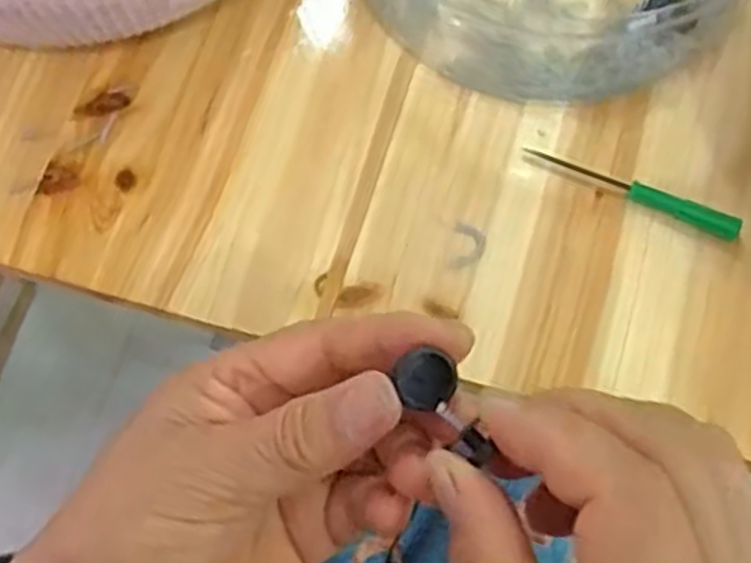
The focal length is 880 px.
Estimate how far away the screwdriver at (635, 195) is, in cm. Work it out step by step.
Opposite edges: (523, 150), (740, 232)
Actual span across the view ≈ 10.1 cm
Span in the image = sqrt((740 - 523)^2 + (232 - 150)^2) = 232 px
Distance = focal length * actual span / span in the image = 880 * 10.1 / 232 = 38.3 cm
